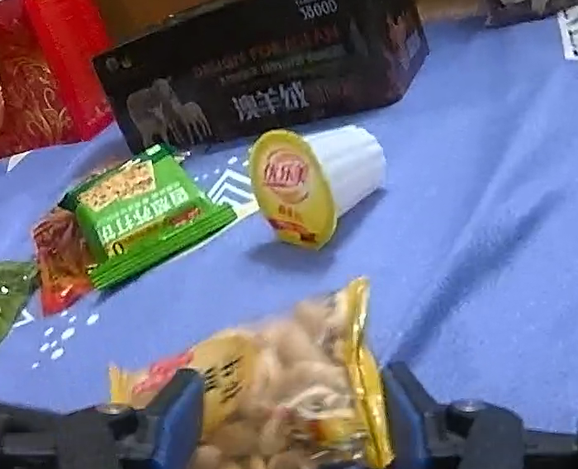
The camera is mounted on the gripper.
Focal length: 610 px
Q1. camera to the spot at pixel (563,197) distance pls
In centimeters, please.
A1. The distance from the camera to the spot at pixel (563,197) is 19.2 cm.

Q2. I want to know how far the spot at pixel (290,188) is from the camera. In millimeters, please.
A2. The spot at pixel (290,188) lies at roughly 231 mm from the camera.

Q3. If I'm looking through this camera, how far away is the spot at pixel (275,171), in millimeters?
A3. From the viewpoint of this photo, the spot at pixel (275,171) is 234 mm away.

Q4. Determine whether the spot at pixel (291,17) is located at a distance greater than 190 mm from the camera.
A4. yes

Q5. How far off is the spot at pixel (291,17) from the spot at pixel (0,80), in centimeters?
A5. Between the spot at pixel (0,80) and the spot at pixel (291,17), the distance is 38.6 cm.

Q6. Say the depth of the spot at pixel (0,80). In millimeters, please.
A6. The camera sees the spot at pixel (0,80) at a depth of 571 mm.

